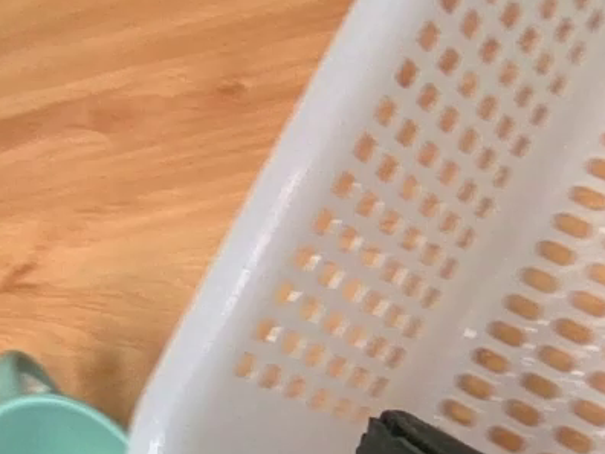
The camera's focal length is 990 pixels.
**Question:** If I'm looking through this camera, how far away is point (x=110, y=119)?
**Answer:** about 38.8 centimeters

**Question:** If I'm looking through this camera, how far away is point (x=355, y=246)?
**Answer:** about 26.6 centimeters

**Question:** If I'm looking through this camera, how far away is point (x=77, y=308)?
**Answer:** about 37.2 centimeters

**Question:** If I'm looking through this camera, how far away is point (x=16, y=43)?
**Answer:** about 40.9 centimeters

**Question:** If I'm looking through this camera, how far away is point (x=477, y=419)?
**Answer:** about 32.2 centimeters

